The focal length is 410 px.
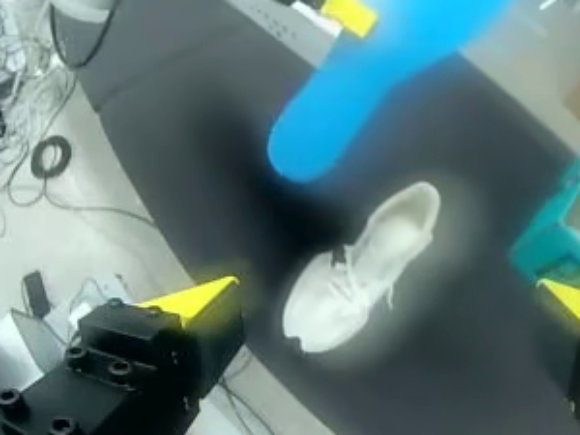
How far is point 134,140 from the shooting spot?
2.212 feet

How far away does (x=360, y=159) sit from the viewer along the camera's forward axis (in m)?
0.677

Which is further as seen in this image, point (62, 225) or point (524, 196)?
point (62, 225)

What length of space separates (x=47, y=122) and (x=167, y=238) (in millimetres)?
1359

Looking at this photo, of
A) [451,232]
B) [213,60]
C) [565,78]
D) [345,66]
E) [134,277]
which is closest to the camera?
[345,66]

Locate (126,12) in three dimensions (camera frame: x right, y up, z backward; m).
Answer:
(-0.397, 0.429, -0.794)

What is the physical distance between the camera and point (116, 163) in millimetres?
1501

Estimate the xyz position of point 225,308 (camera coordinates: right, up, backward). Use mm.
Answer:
(-18, -25, -109)

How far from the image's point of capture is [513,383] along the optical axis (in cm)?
53.3

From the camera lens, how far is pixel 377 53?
0.271 meters

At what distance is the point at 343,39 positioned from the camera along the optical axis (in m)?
0.289

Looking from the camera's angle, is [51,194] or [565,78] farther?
[565,78]

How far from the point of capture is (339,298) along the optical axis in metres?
0.514

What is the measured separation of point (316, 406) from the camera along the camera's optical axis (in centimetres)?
53.0

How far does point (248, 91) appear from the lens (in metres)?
0.721

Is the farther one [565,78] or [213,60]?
[565,78]

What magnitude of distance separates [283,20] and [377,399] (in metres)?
0.673

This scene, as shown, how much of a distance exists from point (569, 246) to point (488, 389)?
250 millimetres

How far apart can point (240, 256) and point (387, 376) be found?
0.272 metres

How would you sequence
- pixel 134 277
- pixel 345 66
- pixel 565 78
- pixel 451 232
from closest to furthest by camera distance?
pixel 345 66, pixel 451 232, pixel 134 277, pixel 565 78

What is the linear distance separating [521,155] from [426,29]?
57.0 cm

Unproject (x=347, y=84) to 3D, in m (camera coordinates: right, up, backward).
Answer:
(0.041, 0.098, -0.289)

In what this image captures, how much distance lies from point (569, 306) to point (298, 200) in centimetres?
57.4
